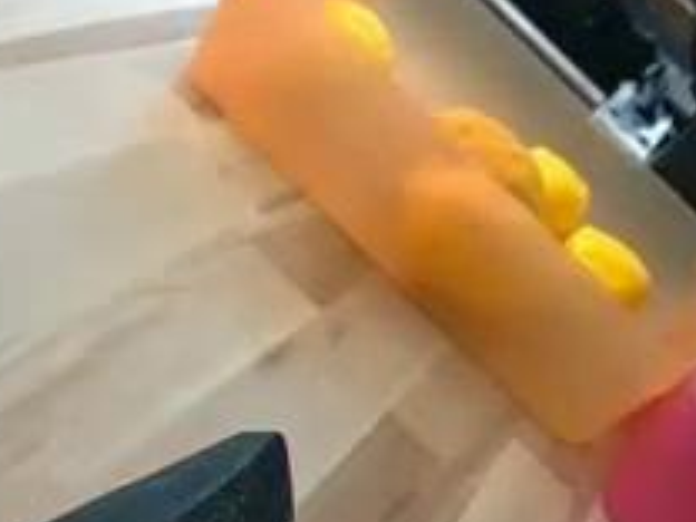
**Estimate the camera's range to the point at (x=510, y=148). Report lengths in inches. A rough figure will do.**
Around 20 inches

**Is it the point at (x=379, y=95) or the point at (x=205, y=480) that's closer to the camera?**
The point at (x=205, y=480)

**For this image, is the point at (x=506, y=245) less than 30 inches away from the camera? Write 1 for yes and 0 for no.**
1

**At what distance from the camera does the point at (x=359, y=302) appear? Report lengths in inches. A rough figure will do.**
Around 17 inches

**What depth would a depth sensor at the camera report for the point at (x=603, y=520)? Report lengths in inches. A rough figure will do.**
Around 17 inches

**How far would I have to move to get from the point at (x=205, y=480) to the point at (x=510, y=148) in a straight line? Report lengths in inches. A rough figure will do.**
Around 17 inches

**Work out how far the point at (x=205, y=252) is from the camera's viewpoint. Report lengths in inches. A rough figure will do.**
Around 16 inches

